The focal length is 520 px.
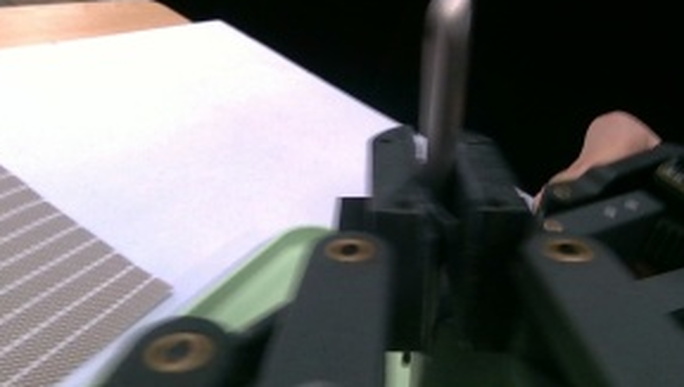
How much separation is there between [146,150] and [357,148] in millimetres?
176

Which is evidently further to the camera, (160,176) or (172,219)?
(160,176)

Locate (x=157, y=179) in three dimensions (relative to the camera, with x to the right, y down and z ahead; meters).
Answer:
(-0.114, -0.009, 0.327)

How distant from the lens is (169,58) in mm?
460

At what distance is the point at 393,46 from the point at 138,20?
691 millimetres

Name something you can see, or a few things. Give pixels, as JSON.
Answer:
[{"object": "metal utensil handle", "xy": [445, 67]}]

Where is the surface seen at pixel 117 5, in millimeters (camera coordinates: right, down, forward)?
(-240, -201, 551)

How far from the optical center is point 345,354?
0.053m

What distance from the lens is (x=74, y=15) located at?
0.501 metres

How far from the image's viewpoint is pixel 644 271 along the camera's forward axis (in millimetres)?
154

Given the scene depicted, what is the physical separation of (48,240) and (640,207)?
0.852 feet

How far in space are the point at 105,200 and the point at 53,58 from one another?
168mm

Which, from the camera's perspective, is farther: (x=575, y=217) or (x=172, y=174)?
(x=172, y=174)

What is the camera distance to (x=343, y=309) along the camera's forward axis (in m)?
0.059

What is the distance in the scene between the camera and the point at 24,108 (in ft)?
1.106

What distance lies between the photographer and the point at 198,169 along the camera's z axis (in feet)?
1.147

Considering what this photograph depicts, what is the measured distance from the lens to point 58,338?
225 mm

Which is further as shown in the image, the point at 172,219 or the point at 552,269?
the point at 172,219
